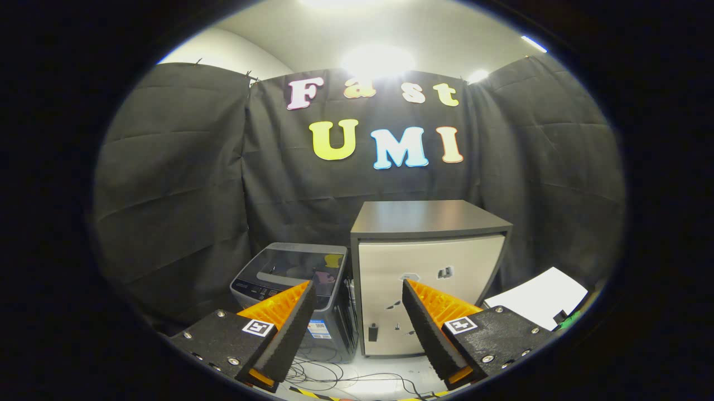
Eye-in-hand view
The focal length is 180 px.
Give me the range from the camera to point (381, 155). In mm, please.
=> Point (381, 155) sits about 1130 mm away.
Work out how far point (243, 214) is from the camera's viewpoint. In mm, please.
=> Estimated at 968 mm.
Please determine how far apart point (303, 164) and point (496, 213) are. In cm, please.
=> Approximately 128.5 cm.
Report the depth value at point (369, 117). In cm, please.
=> It's roughly 109.2 cm from the lens.
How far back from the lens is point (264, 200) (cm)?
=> Estimated at 104.0 cm.
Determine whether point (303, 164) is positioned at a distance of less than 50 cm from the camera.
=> No.
